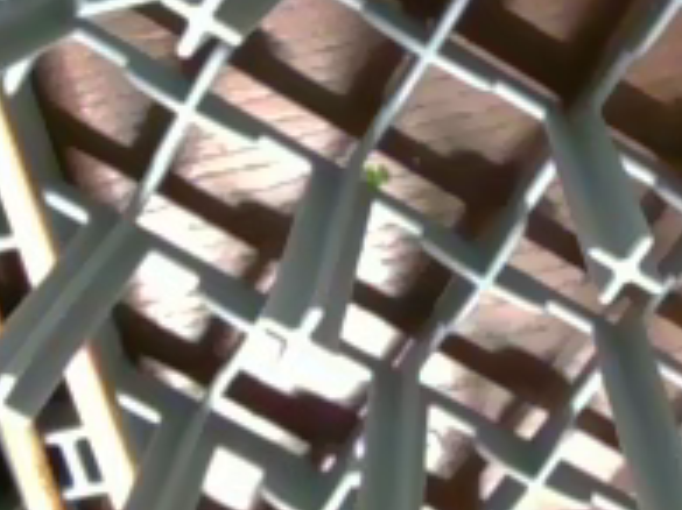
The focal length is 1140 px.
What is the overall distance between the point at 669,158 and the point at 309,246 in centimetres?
9.0

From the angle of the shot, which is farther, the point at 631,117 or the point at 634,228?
the point at 631,117

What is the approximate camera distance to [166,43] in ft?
0.82

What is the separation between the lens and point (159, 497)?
247 millimetres

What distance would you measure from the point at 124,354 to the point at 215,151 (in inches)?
2.20

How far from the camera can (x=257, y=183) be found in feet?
0.87

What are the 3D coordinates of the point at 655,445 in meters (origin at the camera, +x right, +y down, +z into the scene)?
(0.059, 0.036, 0.213)

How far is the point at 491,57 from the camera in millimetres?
245

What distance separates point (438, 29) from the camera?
0.24 m

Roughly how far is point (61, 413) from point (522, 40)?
0.14 m

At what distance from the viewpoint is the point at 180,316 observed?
0.916 feet

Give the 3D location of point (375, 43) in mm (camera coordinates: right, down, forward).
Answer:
(8, -47, 248)

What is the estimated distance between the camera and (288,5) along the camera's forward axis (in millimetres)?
247

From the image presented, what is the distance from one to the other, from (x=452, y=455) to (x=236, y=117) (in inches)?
4.04

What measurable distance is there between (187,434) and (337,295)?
2.96 inches

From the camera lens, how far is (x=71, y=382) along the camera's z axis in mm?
278

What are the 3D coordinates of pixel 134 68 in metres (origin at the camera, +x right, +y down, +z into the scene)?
(-0.043, -0.040, 0.242)

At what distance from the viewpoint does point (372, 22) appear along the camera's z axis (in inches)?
9.32

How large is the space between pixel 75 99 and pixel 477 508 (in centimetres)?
14.1
